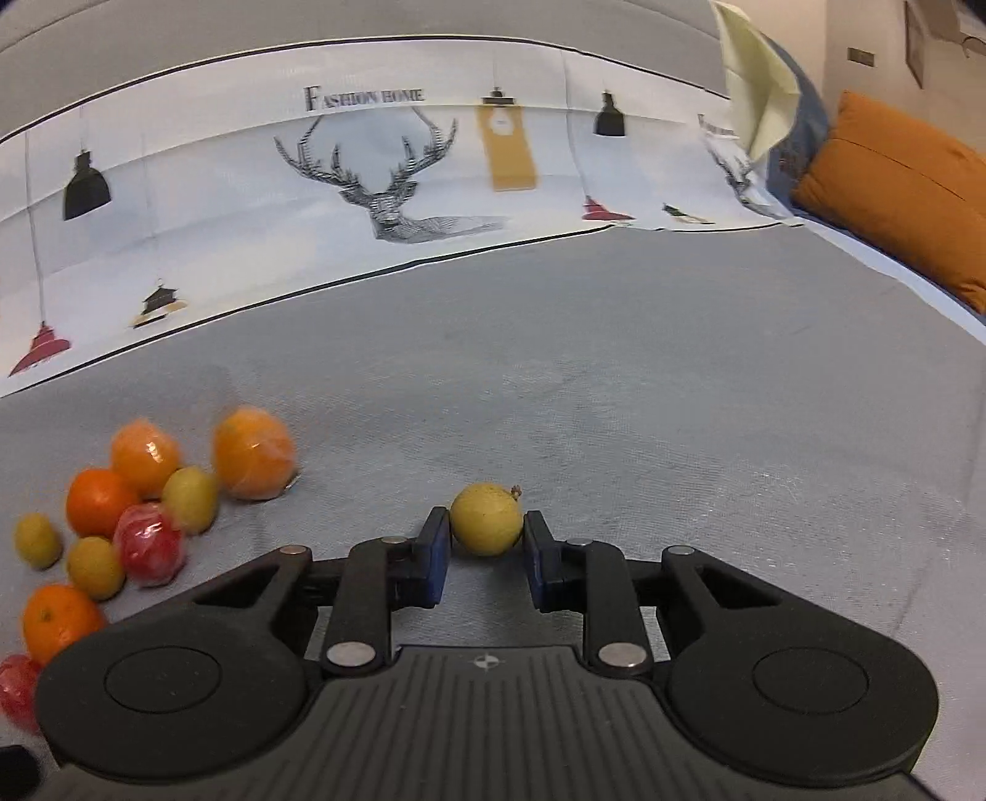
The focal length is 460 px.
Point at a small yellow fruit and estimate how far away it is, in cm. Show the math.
Location: (486, 519)
Opposite edges: (486, 482), (486, 557)
Size in the image = 557 - 482 = 75 px
Actual size ≈ 2.3 cm
Distance = focal length * actual size / size in the image = 460 * 2.3 / 75 = 14.1 cm
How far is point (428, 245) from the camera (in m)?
0.38
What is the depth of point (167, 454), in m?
0.17
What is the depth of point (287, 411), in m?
0.21
